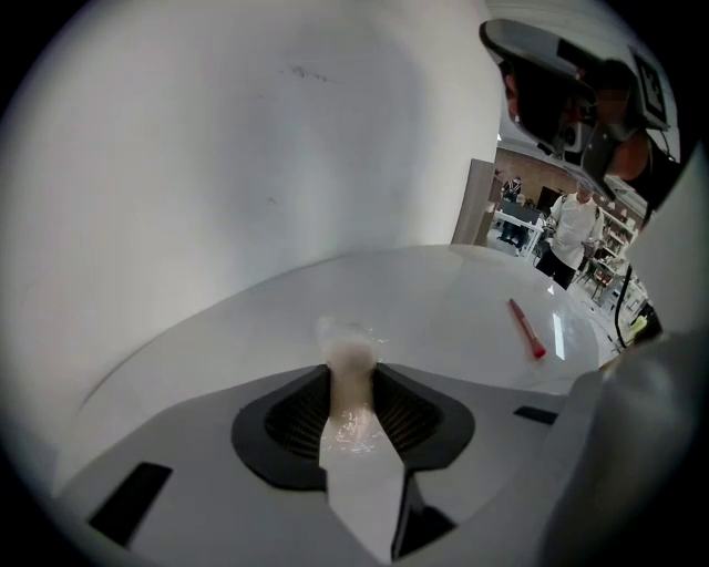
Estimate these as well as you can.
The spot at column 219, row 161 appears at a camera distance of 14.6 centimeters.
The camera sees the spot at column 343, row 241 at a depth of 36.8 centimeters.
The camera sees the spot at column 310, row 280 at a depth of 30.2 centimeters.
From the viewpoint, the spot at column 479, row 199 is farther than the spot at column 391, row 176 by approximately 35.2 centimeters.
